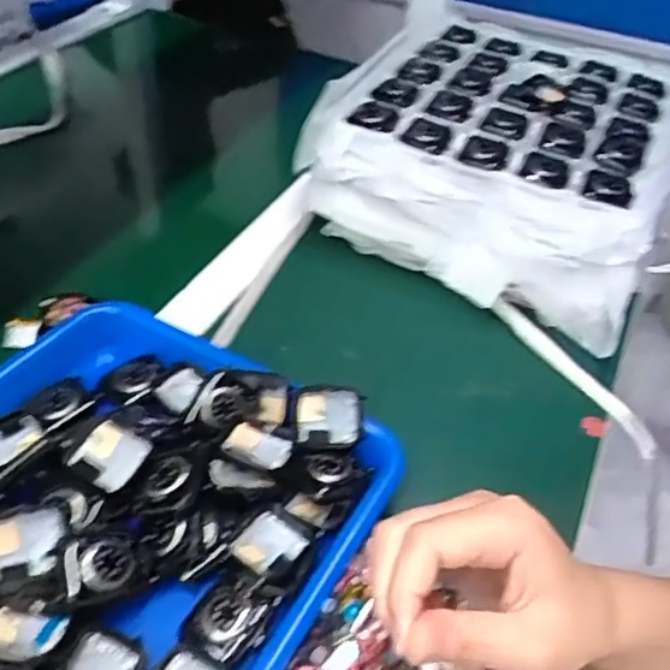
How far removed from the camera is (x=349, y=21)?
1.072m

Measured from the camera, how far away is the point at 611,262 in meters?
0.492

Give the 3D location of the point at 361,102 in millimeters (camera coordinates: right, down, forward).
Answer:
(21, -187, 559)

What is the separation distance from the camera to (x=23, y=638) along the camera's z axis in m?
0.315

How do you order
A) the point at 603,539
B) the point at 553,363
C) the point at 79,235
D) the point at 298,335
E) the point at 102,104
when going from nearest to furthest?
the point at 553,363, the point at 298,335, the point at 603,539, the point at 102,104, the point at 79,235

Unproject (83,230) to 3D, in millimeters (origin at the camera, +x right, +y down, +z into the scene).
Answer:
(-409, -170, 1128)

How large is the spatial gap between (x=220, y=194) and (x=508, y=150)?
2.051ft

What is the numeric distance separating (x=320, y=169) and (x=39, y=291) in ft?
2.760

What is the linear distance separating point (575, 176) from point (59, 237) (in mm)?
894

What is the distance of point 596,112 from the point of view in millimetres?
567

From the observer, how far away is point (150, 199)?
3.505 feet

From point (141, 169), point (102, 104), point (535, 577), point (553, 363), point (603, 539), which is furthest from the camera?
point (141, 169)

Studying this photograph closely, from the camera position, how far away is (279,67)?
42.17 inches

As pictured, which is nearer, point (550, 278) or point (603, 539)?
point (550, 278)

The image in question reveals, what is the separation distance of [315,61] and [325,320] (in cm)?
39.2

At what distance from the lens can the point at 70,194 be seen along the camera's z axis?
1061 millimetres

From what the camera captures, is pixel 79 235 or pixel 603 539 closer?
pixel 603 539

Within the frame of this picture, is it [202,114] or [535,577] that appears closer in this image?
[535,577]

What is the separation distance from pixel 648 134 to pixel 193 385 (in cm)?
40.2

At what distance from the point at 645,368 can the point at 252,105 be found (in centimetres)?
73.2

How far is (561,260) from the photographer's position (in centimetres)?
49.4

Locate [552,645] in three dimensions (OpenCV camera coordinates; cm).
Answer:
(8.4, 11.9, 26.3)

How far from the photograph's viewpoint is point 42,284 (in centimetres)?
119.9
